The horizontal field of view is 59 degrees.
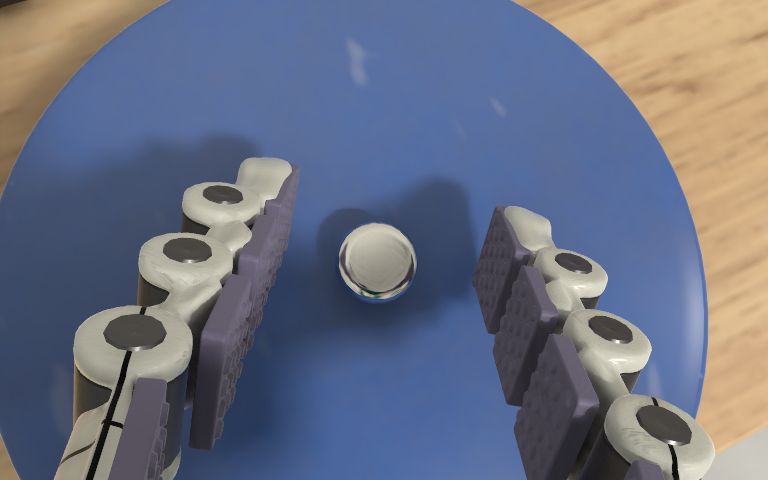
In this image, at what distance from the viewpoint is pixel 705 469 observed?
0.093 meters

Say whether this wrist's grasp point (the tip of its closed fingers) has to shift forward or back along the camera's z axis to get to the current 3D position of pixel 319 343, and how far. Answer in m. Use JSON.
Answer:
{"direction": "forward", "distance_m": 0.028}

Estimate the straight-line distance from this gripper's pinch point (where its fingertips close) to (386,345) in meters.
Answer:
0.038

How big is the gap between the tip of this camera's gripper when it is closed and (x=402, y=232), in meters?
0.025

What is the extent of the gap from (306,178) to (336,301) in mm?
35

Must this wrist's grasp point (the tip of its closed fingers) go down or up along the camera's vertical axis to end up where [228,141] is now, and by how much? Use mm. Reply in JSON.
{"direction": "up", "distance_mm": 32}

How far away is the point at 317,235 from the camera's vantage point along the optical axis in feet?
0.607

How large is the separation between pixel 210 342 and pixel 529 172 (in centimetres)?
12.7

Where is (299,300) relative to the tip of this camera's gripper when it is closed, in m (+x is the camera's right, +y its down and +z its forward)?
(-0.024, 0.011, 0.030)

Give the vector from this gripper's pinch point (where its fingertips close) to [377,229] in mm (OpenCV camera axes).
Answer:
(-3, -7, 22)

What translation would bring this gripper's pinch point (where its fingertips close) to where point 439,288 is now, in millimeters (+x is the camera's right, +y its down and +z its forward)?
(14, 8, 36)

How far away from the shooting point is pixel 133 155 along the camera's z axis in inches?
7.27

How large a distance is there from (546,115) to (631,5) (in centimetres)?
15.7

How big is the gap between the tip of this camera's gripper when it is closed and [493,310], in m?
0.025

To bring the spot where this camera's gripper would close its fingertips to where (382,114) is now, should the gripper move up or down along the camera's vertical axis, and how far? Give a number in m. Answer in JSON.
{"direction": "up", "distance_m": 0.041}

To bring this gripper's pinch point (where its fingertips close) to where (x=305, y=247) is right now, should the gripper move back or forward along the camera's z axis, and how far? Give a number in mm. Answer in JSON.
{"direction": "forward", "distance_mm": 34}

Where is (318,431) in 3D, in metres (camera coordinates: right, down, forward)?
(-0.017, 0.049, 0.173)

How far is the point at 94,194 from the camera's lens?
18.1 centimetres

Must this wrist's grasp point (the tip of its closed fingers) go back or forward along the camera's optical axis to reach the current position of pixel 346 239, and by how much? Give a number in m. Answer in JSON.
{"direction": "forward", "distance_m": 0.021}

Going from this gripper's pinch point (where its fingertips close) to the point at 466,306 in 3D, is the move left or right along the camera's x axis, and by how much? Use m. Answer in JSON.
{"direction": "right", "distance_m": 0.021}
